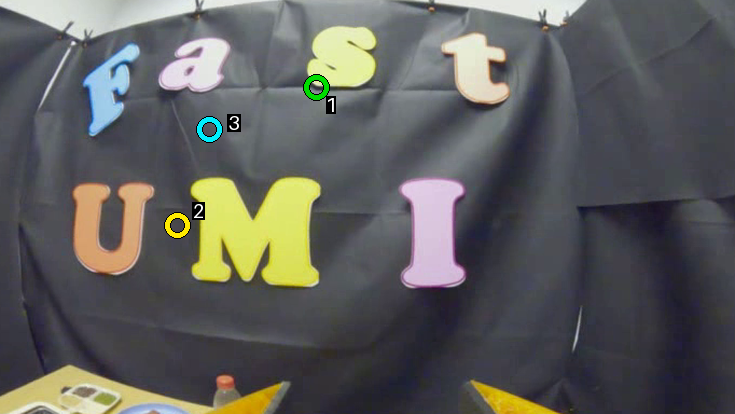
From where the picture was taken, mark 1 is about 36.3 in away.
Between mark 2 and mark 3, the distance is 12.7 in.
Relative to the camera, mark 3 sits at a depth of 35.3 in.
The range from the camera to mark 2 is 34.4 in.
